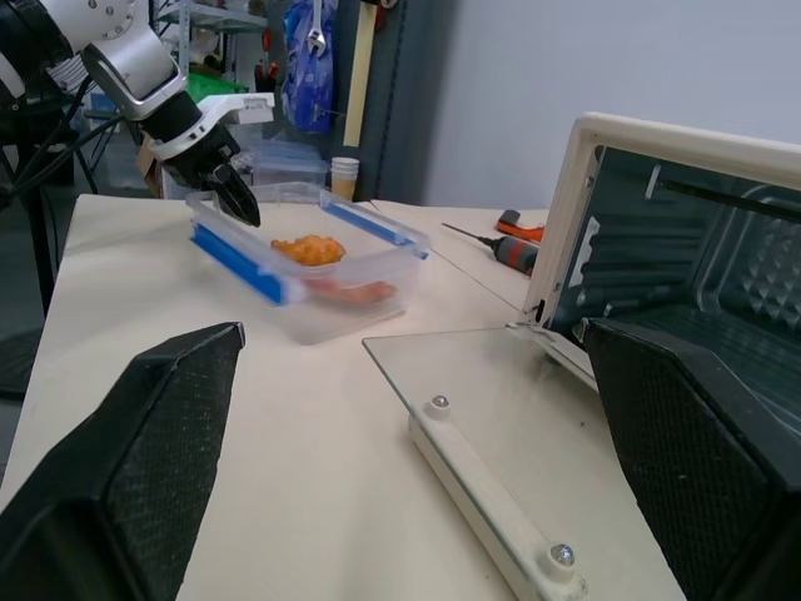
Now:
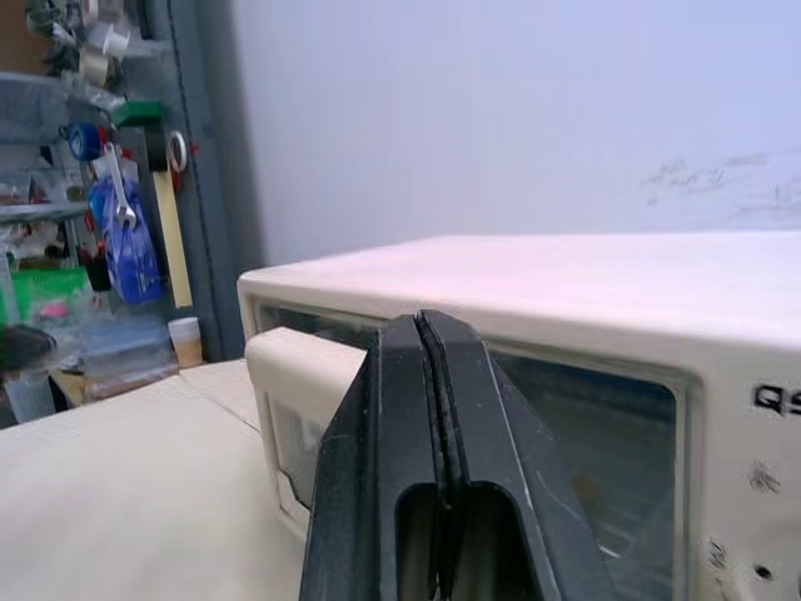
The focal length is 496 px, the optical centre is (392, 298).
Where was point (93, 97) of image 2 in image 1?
out of view
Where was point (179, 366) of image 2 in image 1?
hidden
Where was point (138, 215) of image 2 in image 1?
[327, 44]
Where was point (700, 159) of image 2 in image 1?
out of view
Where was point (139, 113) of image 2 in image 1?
out of view
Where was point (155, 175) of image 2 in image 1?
[362, 6]
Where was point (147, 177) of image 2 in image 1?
[346, 6]
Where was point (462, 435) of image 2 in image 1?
on the gripper
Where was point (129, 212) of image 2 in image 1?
[320, 38]
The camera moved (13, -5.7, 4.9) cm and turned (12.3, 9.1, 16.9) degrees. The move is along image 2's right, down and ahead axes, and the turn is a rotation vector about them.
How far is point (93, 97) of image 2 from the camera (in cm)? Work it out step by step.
In image 1: out of view, so can't triangulate
Depth by eye ≈ 112.9 cm
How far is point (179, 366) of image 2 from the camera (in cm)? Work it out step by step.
In image 1: hidden, so can't triangulate
Depth by eye ≈ 118.6 cm
